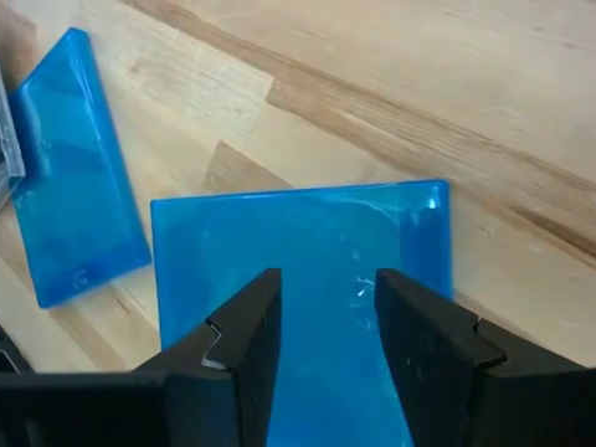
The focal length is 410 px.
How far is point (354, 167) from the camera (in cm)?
18.4
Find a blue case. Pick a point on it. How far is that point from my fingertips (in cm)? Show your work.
Where the fingertips would meet: at (338, 293), depth ≈ 10.9 cm
Blue case: at (81, 227), depth ≈ 28.8 cm
Forward = object depth − fingertip depth = 28.8 − 10.9 = 17.9 cm
Right of the fingertips ≈ -16.6 cm
Down from the fingertips ≈ -1.6 cm
Straight-line distance = √(forward² + right² + down²) = √(17.9² + (-16.6)² + (-1.6)²) = 24.5 cm
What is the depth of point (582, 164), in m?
0.140
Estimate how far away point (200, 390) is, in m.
0.042
